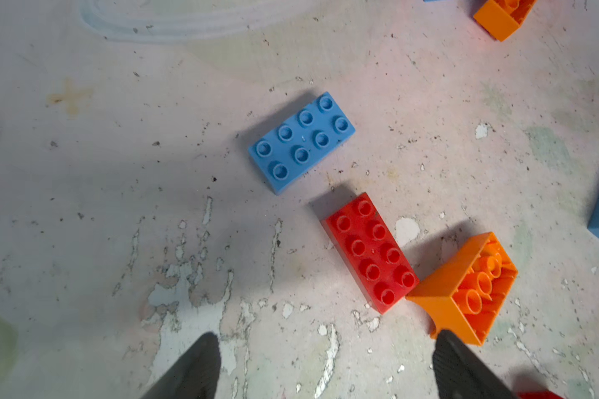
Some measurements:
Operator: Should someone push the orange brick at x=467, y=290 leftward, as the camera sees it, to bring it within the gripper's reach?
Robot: yes
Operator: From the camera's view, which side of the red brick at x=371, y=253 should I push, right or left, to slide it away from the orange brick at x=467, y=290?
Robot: right
